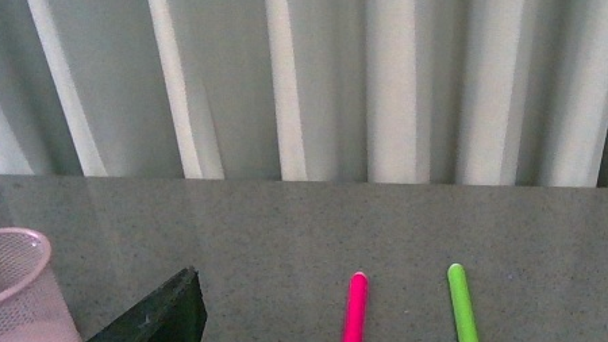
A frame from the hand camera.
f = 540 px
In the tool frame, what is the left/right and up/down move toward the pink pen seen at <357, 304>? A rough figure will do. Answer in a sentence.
The in-plane displacement from the gripper axis to the pink pen seen at <357, 304> amounts to 2 centimeters left and 26 centimeters down.
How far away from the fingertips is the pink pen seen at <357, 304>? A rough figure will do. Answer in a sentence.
The fingertips are 37 centimeters from the pink pen seen at <357, 304>.
